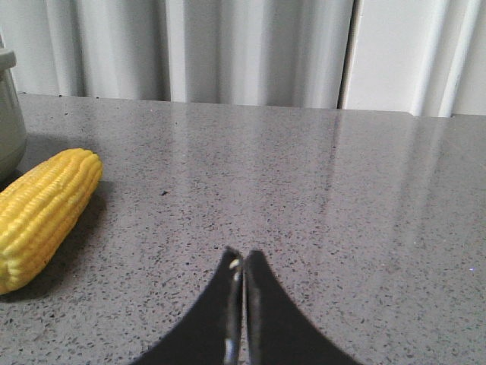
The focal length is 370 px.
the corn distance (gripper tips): 17.8 cm
